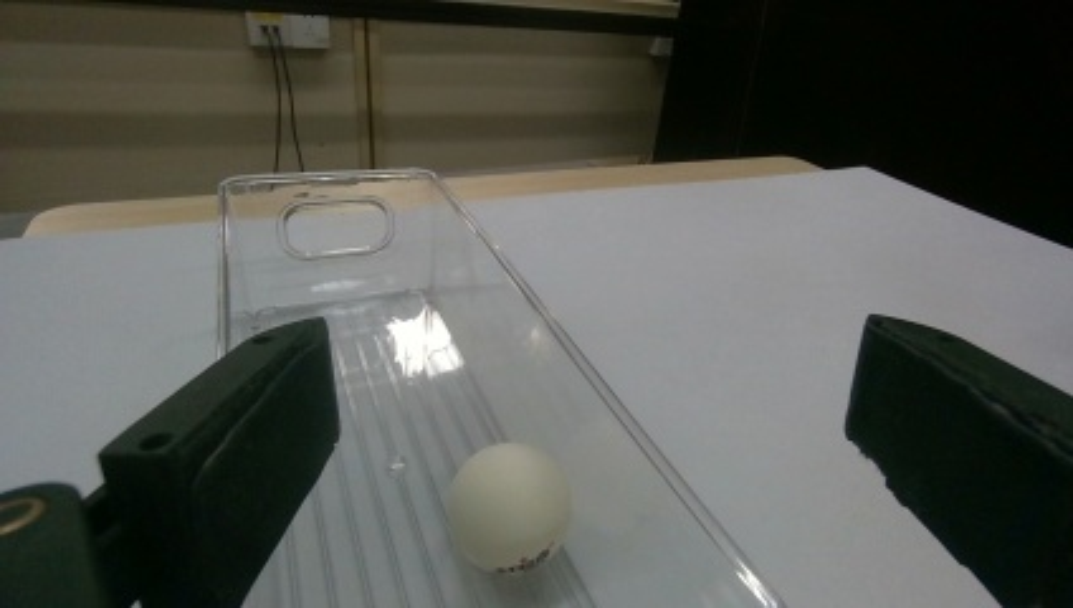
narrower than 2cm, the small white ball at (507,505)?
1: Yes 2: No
2
